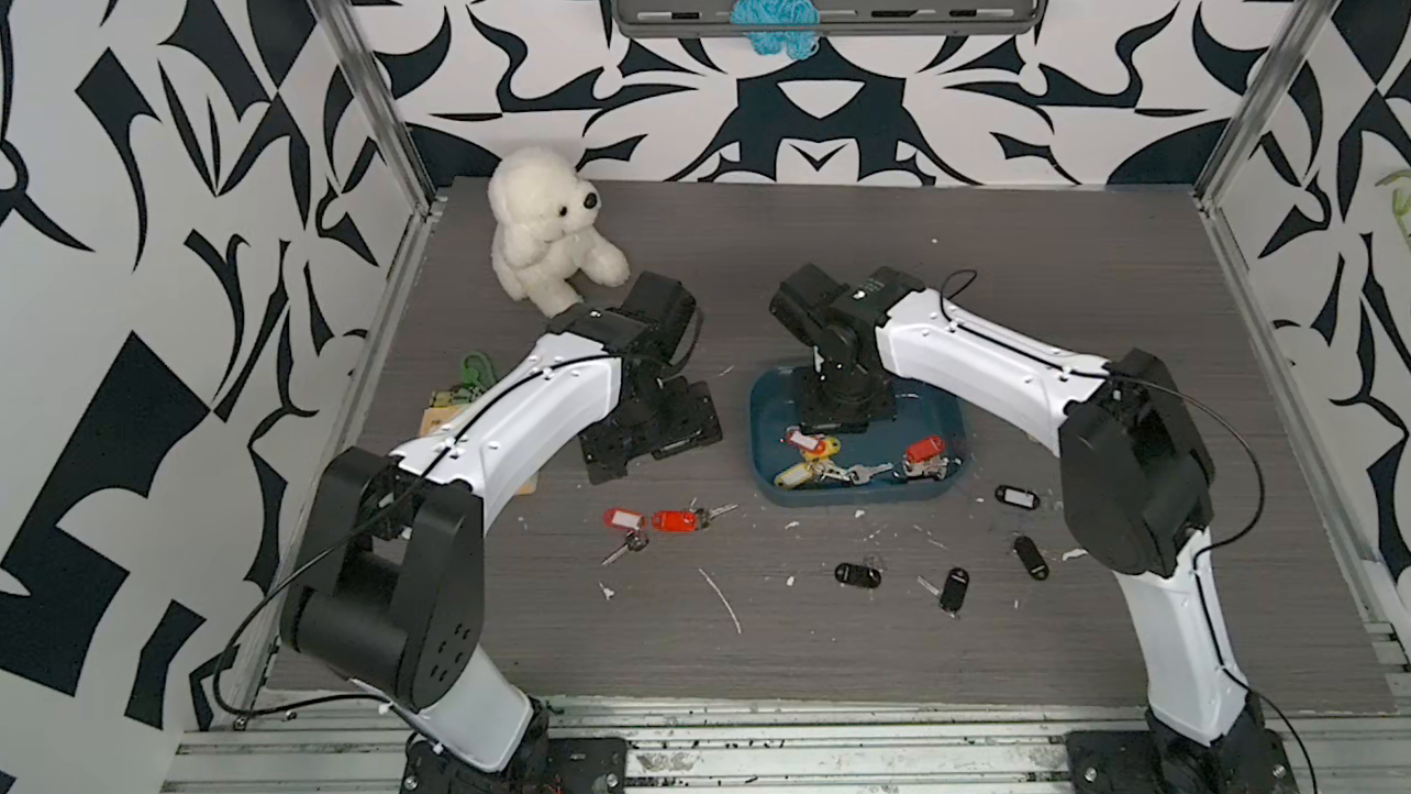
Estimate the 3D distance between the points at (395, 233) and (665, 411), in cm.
68.2
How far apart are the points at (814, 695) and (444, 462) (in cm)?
49.2
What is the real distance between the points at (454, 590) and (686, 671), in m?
0.429
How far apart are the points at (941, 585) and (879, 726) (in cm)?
14.9
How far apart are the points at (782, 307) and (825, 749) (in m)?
0.417
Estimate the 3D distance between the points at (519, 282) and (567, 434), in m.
0.509
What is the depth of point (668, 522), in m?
0.908
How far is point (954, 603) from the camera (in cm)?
85.4
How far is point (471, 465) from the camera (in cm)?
48.7
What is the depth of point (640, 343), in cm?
64.3
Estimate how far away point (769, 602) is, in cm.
86.4
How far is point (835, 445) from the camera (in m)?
0.963
